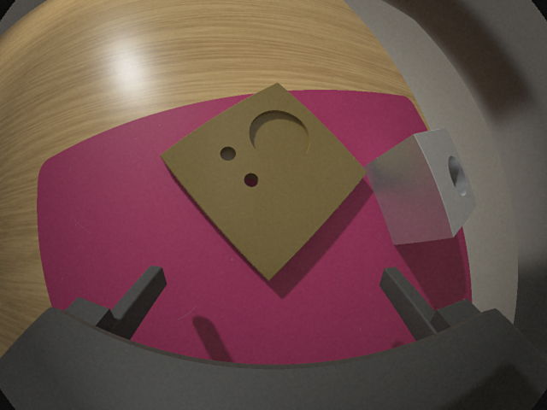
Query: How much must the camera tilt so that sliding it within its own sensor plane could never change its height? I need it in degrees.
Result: 18°
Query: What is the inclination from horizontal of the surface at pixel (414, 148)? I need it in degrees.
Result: 90°
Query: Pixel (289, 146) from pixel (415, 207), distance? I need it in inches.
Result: 4 inches
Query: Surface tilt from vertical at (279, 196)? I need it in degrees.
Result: 90°
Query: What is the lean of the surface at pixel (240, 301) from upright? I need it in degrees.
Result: 90°
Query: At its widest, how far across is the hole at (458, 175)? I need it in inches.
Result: 1 inch
